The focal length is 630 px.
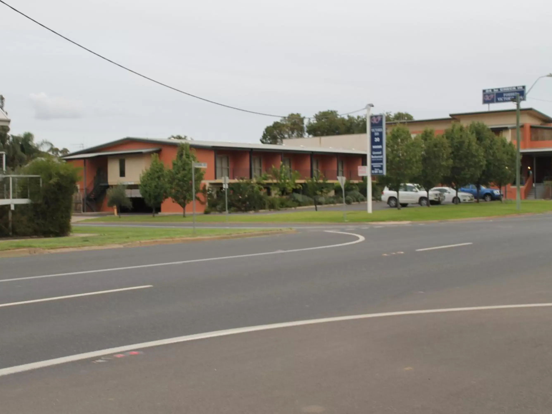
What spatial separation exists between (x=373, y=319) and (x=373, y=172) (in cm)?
3020

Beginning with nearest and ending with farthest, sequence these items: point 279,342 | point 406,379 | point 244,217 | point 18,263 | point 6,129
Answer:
1. point 406,379
2. point 279,342
3. point 18,263
4. point 244,217
5. point 6,129

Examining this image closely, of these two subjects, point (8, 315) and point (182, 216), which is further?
point (182, 216)

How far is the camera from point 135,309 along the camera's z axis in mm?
8848

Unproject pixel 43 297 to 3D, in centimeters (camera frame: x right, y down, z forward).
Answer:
(-361, 141, 977)

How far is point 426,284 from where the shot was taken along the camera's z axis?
1126 cm

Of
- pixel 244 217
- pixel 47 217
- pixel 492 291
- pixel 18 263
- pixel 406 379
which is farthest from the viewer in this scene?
pixel 244 217

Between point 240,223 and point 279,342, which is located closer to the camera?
point 279,342

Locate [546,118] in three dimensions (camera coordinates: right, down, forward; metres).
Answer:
(32.83, -10.79, 77.16)

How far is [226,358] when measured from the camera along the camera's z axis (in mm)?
6384

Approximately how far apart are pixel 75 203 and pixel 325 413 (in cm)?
5303

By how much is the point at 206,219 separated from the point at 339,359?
33.3 metres

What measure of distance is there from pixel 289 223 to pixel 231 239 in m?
12.7

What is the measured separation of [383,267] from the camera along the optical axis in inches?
528

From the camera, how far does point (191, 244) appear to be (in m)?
19.5

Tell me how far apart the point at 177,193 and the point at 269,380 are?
3764 centimetres

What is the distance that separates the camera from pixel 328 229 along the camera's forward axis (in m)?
26.5

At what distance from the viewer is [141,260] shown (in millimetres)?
14932

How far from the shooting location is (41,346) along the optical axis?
686 centimetres

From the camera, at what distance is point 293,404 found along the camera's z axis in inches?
199

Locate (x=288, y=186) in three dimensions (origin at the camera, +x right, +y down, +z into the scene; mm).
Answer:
(1043, -1716, 53208)

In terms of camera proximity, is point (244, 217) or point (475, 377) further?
point (244, 217)

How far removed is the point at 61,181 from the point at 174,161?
20.2 metres
